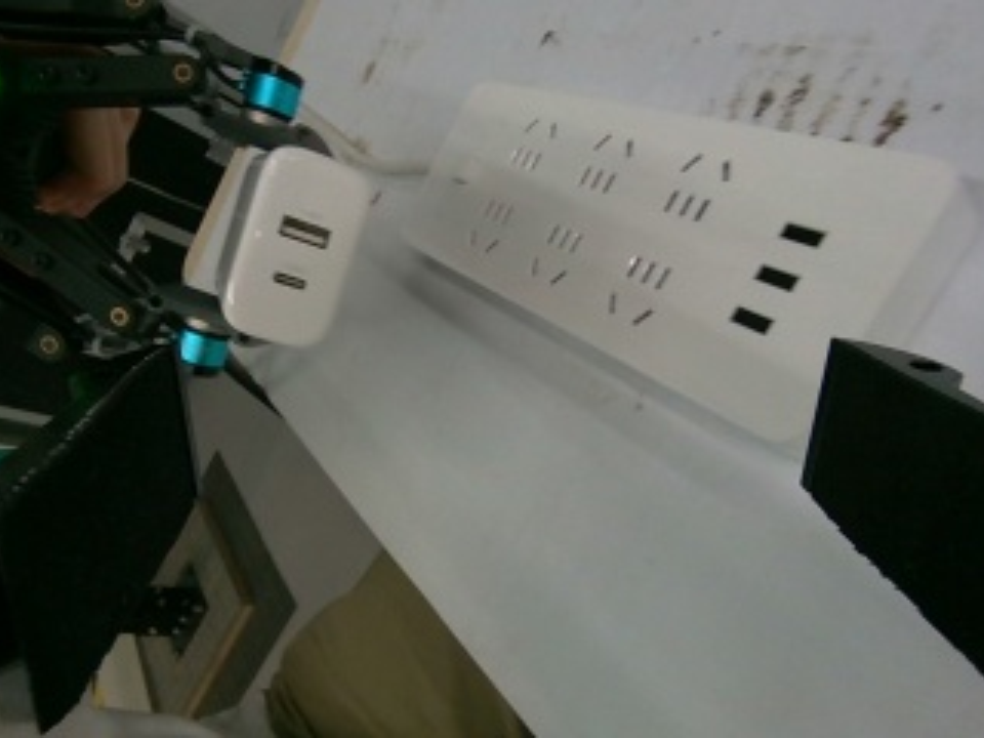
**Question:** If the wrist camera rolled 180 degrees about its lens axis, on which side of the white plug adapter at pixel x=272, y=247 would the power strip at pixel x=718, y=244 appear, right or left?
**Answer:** left

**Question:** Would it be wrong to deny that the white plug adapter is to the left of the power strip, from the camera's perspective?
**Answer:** yes

